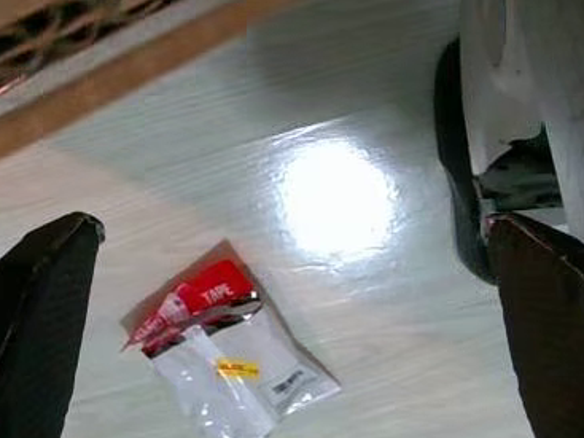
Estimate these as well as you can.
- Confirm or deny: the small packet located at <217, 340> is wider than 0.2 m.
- no
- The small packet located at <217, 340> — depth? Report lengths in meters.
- around 0.521 m
